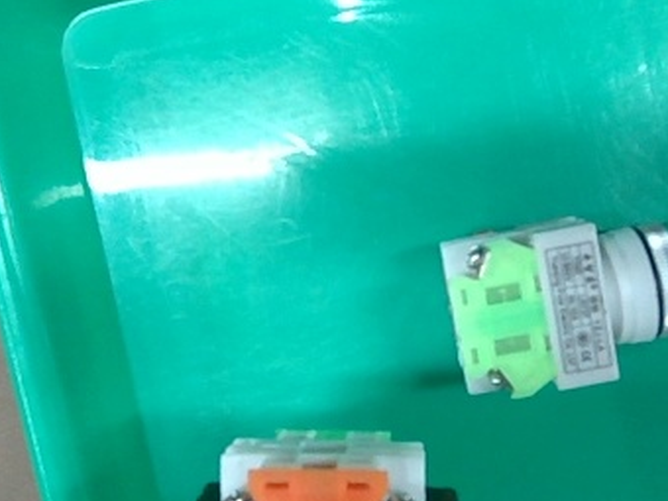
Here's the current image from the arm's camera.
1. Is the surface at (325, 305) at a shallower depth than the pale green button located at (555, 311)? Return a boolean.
False
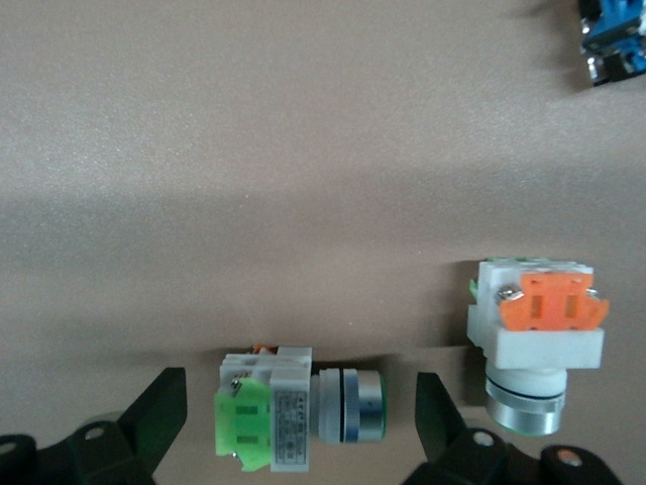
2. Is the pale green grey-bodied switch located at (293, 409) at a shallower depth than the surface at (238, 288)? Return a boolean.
True
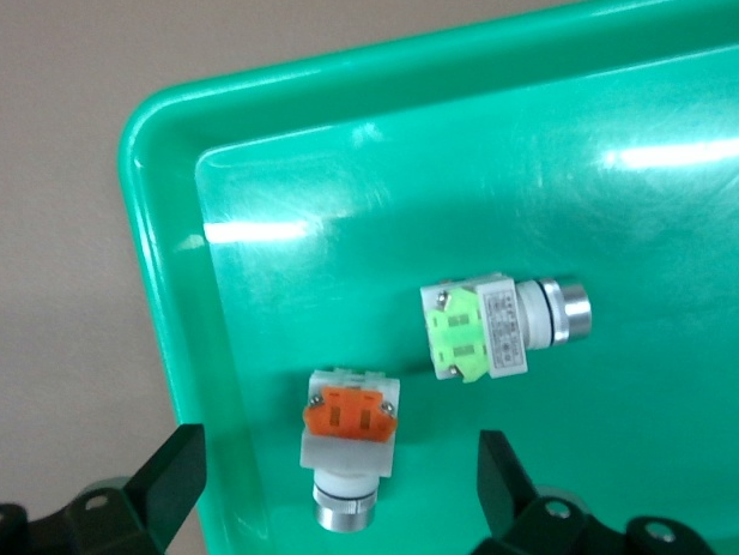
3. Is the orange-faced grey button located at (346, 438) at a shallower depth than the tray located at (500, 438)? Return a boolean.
False
